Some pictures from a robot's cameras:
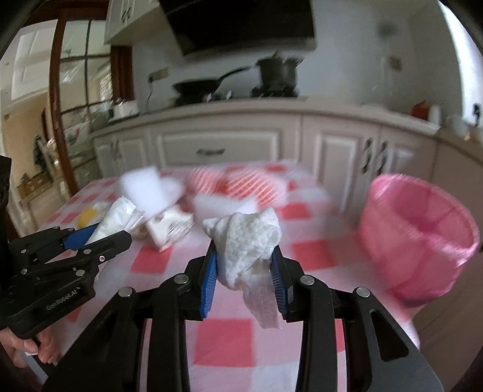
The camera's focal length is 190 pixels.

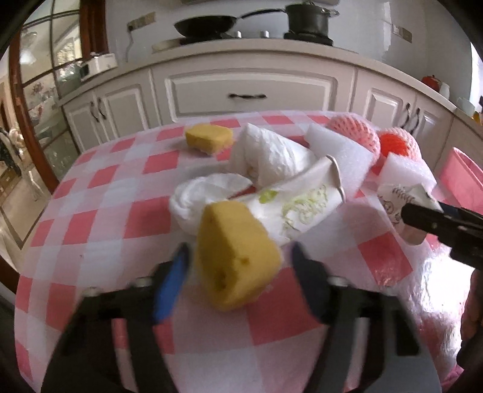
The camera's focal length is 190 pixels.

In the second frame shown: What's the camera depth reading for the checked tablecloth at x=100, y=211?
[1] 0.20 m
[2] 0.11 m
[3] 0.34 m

[1] 0.20 m

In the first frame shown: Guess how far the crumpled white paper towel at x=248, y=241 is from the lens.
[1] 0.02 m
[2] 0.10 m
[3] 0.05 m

[2] 0.10 m

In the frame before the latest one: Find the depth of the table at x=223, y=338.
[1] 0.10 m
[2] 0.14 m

[2] 0.14 m

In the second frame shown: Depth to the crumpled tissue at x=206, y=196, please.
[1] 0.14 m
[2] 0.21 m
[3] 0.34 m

[1] 0.14 m

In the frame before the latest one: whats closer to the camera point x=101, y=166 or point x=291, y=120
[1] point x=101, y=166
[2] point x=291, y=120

[2] point x=291, y=120

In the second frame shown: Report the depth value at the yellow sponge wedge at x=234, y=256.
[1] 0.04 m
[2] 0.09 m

[2] 0.09 m

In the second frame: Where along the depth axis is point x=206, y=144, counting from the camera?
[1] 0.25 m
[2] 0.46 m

[1] 0.25 m

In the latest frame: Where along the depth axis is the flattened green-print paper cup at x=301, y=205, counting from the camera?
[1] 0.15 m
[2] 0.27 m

[1] 0.15 m

